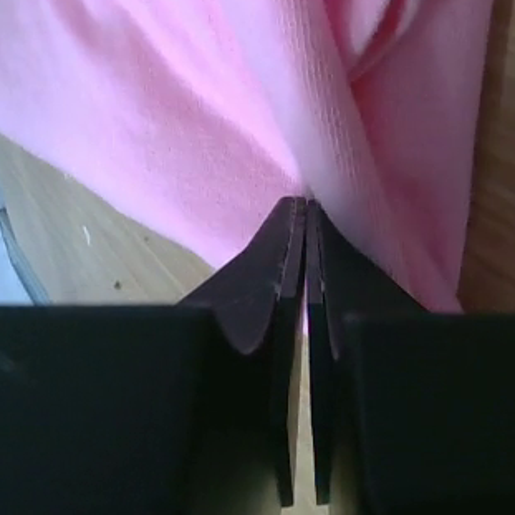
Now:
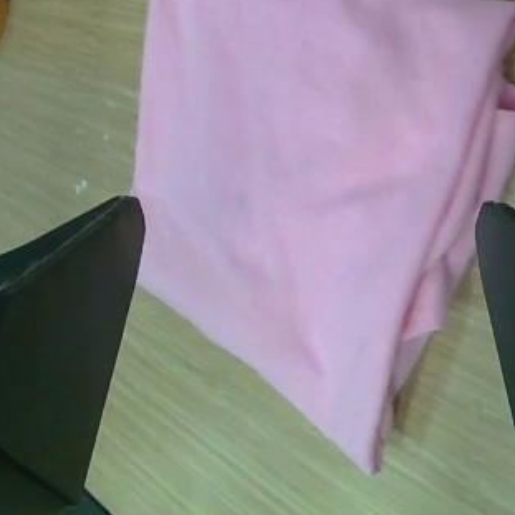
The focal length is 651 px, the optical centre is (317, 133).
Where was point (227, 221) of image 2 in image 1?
hidden
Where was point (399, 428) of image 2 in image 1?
out of view
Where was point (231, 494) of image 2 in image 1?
out of view
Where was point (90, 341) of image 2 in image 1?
on the gripper
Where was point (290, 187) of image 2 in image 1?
hidden
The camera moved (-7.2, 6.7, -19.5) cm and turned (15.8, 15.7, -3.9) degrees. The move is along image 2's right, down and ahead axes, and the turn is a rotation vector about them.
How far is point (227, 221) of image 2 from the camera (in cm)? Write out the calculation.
Match in image 1: hidden, so can't triangulate
Estimated depth ≈ 36.8 cm
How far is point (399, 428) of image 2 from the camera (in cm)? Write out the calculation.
Match in image 1: out of view, so can't triangulate
Estimated depth ≈ 34.3 cm
